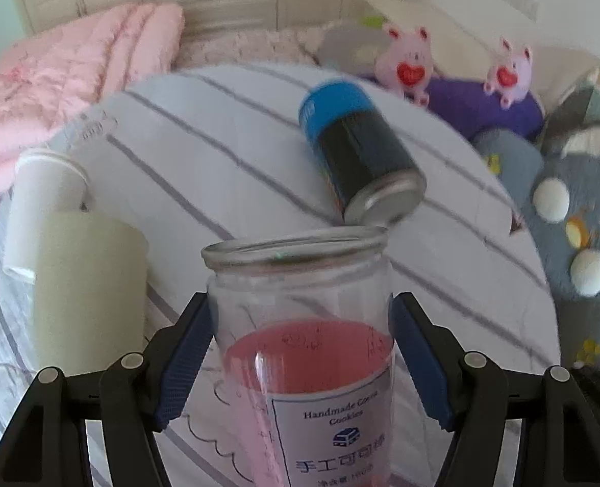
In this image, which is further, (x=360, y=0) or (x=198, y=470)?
(x=360, y=0)

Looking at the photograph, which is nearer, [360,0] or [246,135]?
[246,135]

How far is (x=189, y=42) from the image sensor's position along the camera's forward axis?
1.242m

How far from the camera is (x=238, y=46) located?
1154 mm

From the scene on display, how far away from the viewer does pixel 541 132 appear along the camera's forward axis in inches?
24.08

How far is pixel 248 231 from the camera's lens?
8.84 inches

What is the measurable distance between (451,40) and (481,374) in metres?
1.347

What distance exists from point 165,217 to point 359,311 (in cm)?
18.4

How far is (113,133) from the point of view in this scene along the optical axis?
0.268 meters

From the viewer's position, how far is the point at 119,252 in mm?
154

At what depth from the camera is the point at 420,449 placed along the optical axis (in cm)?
15.3

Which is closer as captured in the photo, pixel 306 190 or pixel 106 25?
pixel 306 190

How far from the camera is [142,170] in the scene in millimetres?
247

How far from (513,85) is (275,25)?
1.504 meters

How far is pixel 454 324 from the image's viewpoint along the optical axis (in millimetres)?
195

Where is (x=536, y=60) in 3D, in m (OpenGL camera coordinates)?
(0.852, 0.626, -0.737)

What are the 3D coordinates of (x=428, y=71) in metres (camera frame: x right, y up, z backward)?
(0.249, 0.324, -0.500)

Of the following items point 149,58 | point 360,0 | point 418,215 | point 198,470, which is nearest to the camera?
point 198,470

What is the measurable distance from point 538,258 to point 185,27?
6.338 feet

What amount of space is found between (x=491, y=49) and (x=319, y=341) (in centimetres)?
142.1

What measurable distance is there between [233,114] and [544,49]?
1133mm

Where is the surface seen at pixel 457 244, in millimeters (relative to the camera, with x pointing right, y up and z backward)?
(124, -3, -227)

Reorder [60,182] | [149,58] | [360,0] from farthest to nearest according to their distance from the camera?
1. [360,0]
2. [149,58]
3. [60,182]
